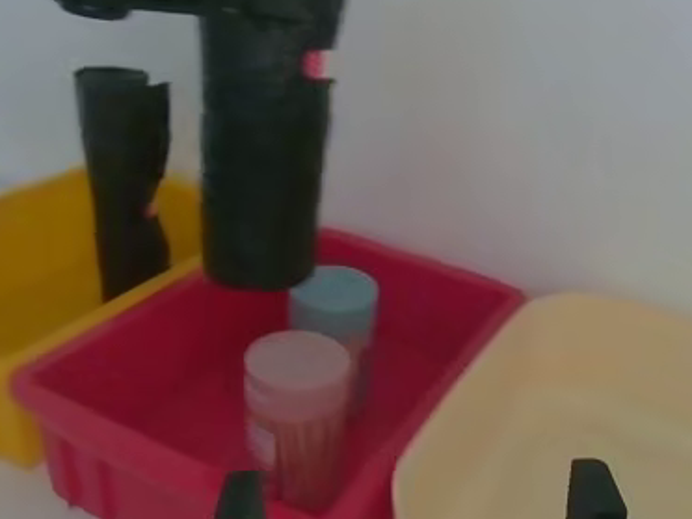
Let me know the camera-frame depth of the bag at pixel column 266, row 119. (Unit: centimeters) approximately 29.3 cm
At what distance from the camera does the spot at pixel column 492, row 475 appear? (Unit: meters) approximately 0.403 m
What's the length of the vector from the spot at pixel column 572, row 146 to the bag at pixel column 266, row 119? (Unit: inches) approximately 8.8 in
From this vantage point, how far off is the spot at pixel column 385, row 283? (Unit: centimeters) approximately 51.1 cm
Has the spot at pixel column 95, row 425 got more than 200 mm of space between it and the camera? yes
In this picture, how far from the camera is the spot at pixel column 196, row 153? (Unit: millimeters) approximately 584 mm
